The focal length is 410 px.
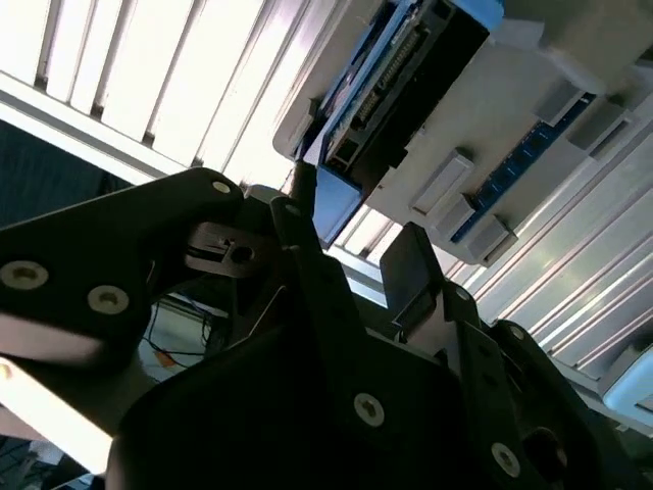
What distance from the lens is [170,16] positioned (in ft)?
0.863

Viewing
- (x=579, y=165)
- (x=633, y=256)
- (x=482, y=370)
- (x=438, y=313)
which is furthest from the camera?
(x=633, y=256)

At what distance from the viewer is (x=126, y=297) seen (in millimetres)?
70

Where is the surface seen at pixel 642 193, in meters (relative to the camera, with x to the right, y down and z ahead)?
(0.256, -0.039, 0.322)

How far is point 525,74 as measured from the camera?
0.272m

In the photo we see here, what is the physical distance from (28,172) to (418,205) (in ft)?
4.331

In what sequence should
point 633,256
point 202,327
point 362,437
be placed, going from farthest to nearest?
point 202,327
point 633,256
point 362,437

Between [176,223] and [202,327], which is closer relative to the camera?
[176,223]

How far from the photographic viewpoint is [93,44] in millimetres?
273

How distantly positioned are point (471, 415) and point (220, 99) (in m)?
0.275

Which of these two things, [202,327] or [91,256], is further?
[202,327]

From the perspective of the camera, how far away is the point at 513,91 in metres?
0.277

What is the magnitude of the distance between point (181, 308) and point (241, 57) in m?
1.149

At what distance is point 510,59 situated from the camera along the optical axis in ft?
0.878

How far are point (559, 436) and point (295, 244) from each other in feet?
0.250

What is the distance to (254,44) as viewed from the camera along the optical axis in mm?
272

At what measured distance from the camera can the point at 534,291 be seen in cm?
37.7

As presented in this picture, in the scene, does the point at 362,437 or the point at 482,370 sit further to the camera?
the point at 482,370

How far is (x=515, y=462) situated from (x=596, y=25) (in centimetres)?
14.2

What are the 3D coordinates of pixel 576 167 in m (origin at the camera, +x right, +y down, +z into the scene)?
(0.191, -0.056, 0.304)

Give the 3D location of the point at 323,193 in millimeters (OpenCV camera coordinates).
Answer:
(-1, -19, 156)

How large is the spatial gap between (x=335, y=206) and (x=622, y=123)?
230 millimetres

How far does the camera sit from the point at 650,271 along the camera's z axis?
1.188 ft
